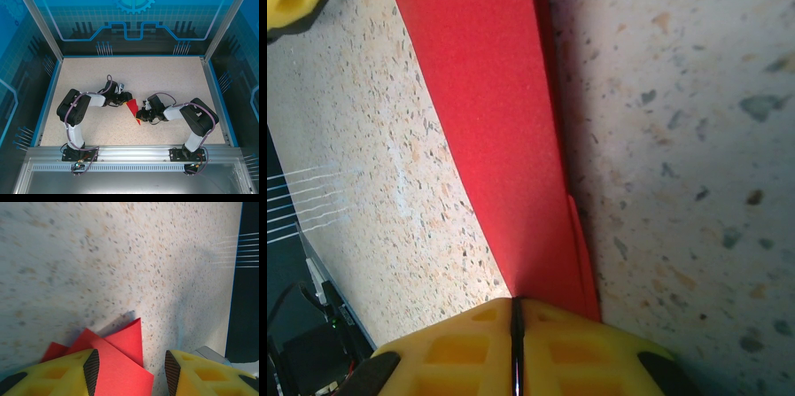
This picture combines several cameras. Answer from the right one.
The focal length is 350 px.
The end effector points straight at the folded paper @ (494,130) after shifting 0.6 centimetres left and 4.9 centimetres up.
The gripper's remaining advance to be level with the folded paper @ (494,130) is 0.8 centimetres.
